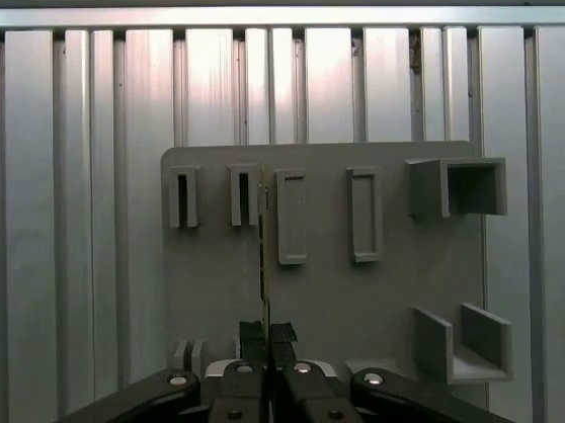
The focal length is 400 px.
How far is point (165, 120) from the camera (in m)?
0.265
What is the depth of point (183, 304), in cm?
25.7
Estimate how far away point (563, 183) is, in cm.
27.0
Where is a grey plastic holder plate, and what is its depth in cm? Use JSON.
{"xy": [352, 261], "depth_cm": 25.8}
